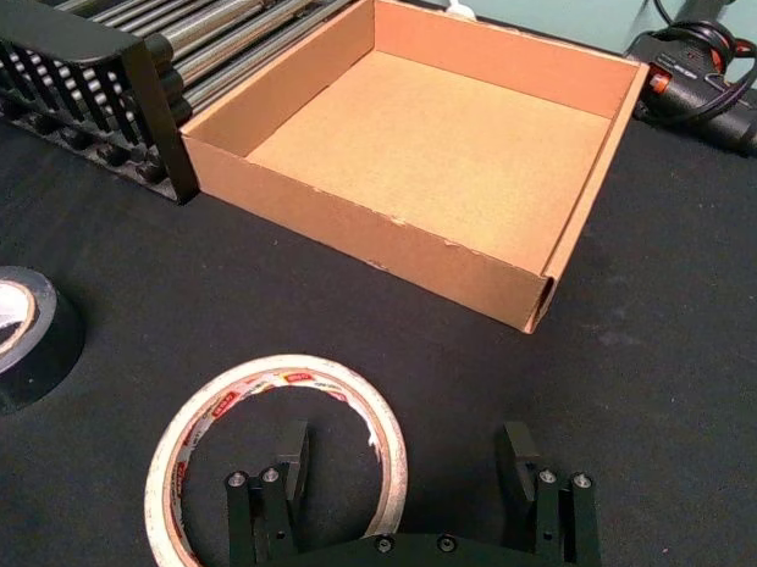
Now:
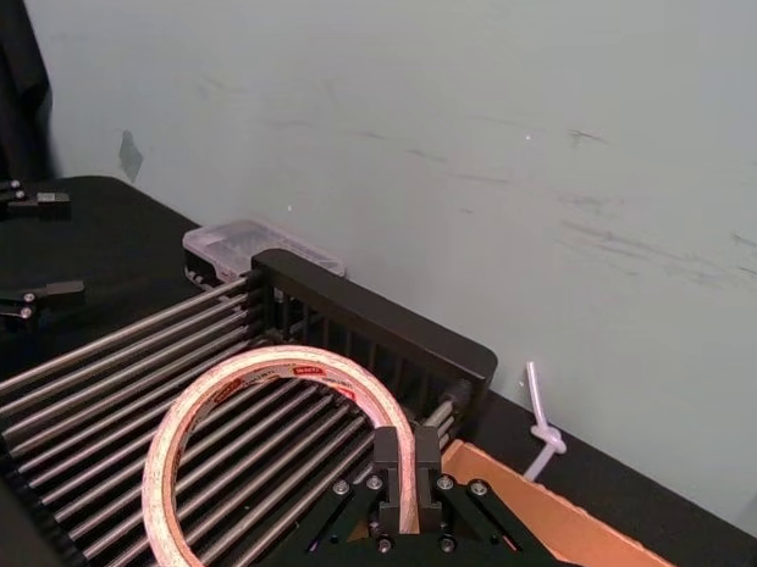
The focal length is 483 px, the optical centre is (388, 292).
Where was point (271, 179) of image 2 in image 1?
out of view
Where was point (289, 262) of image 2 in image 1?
out of view
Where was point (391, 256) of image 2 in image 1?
out of view
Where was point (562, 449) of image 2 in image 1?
[471, 18]
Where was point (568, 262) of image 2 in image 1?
out of view
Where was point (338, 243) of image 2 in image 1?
out of view
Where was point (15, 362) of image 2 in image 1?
out of view
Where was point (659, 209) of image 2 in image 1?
out of view
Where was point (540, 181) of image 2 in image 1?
out of view
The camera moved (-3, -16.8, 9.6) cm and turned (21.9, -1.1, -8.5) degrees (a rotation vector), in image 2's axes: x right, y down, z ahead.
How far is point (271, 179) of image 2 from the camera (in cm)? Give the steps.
In image 1: out of view, so can't triangulate
Depth ≈ 52.2 cm
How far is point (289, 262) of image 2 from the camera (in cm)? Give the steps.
In image 1: out of view, so can't triangulate
Depth ≈ 39.0 cm
